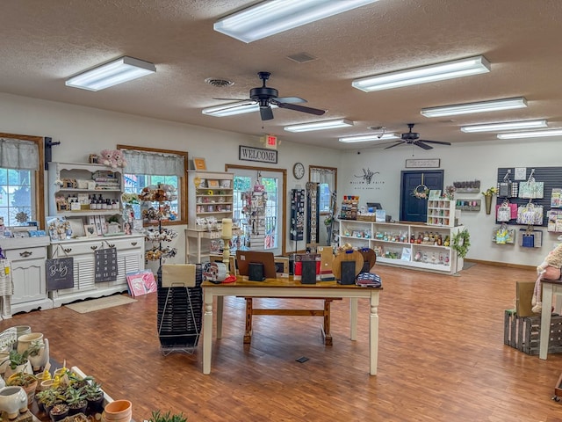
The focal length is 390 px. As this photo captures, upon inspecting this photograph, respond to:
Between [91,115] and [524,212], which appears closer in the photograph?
[91,115]

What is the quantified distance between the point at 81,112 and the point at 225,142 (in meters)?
2.78

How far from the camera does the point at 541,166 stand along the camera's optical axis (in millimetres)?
7992

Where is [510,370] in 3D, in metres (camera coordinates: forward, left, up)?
(3.51, -2.06, -1.43)

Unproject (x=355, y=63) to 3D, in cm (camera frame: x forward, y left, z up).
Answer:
(354, -67, 133)

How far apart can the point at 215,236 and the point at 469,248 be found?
5.84 meters

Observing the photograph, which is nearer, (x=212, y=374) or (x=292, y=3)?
(x=292, y=3)

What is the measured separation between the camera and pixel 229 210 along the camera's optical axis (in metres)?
7.63

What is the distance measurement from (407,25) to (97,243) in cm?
480

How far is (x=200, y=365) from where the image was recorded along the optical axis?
3.54 meters

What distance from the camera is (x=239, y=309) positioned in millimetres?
5172

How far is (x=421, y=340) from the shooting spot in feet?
13.7

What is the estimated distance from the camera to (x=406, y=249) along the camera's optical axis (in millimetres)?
8156

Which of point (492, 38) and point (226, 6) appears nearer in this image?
point (226, 6)

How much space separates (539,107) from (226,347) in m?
5.04

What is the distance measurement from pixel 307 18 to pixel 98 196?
465 cm

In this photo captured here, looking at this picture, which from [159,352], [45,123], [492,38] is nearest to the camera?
[492,38]

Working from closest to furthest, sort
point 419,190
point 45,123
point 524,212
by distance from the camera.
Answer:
point 45,123
point 524,212
point 419,190

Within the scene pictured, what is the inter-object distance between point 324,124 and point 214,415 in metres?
5.05

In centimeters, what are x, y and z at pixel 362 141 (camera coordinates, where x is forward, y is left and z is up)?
(874, -182, 156)

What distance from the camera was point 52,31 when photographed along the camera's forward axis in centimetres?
290

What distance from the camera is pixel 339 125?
21.6ft

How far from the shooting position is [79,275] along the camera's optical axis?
5348 millimetres
